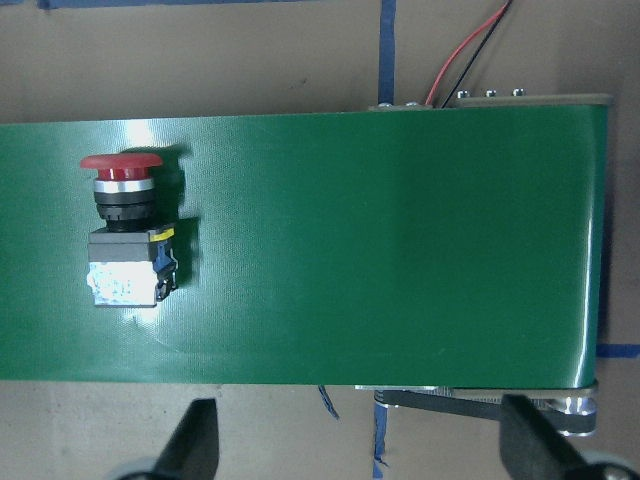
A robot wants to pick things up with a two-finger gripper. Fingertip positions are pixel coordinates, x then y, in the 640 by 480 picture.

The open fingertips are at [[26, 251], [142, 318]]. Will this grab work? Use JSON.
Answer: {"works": false, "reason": "slips"}

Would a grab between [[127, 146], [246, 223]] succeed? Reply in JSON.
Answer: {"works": false, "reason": "slips"}

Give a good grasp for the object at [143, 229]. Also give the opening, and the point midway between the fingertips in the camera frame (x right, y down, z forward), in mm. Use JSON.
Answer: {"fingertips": [[85, 233], [189, 227]], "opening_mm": 60, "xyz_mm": [-103, -5, 258]}

